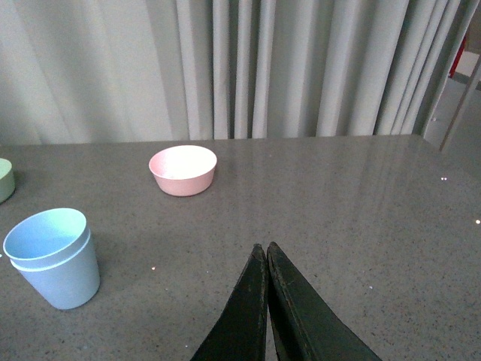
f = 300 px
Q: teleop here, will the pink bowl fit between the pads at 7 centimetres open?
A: No.
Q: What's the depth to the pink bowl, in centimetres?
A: Roughly 58 centimetres.
